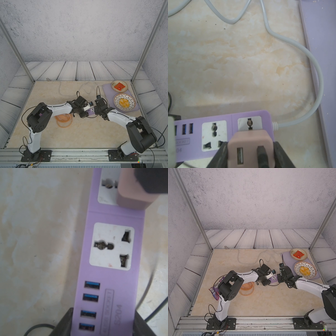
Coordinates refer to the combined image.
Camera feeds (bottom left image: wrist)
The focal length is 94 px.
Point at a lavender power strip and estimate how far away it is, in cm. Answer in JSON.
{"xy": [109, 272], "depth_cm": 6.8}
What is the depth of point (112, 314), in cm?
6.8
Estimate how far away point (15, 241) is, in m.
0.100
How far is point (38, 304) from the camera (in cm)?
9.5
